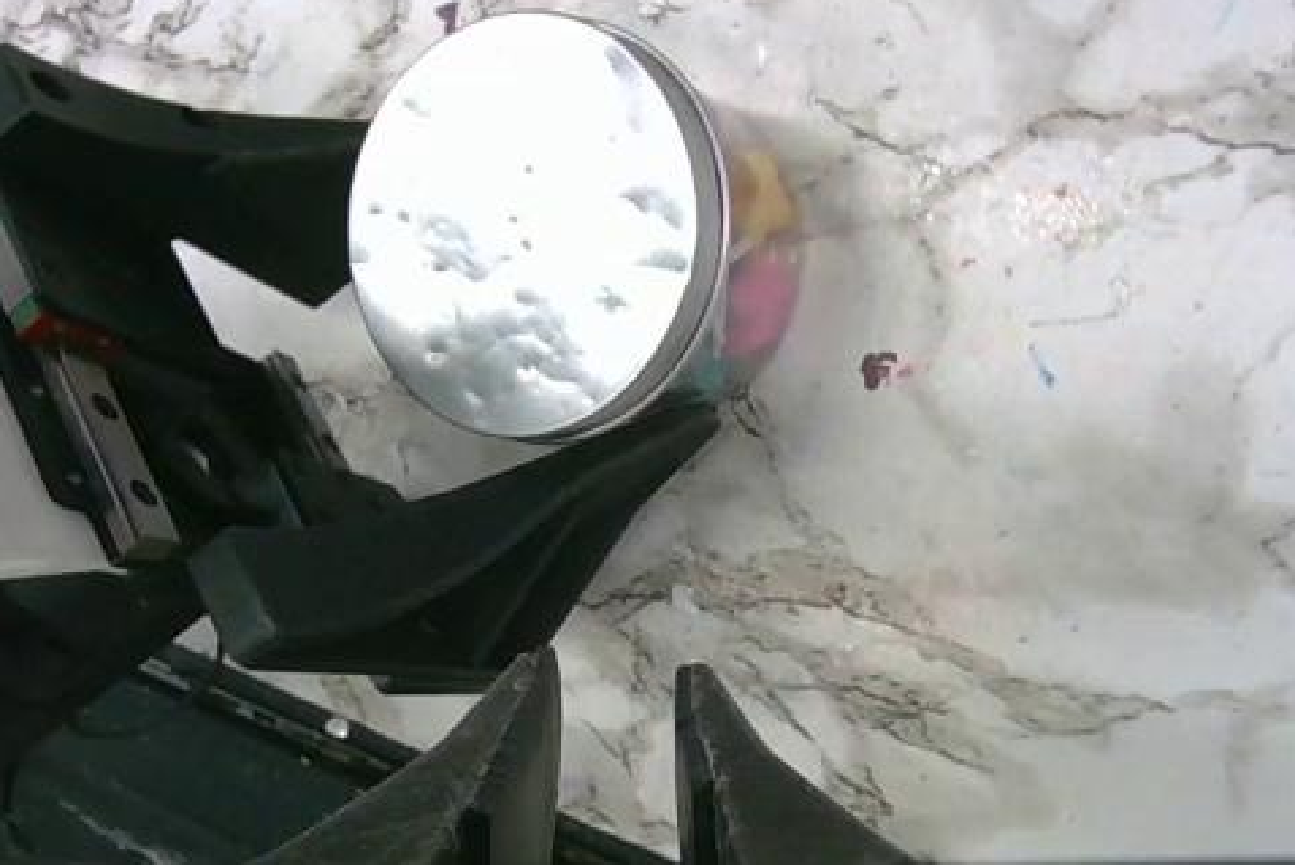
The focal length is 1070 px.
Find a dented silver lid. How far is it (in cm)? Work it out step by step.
Pixel: (535, 220)
Edges: (537, 14), (537, 437)
Apparent span = 437 - 14 = 423 px
Physical span ≈ 8.1 cm
Depth = focal length × physical span / apparent span = 1070 × 8.1 / 423 = 20.5 cm
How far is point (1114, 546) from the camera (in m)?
0.228
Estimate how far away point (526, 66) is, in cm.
20.4
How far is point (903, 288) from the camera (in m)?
0.240
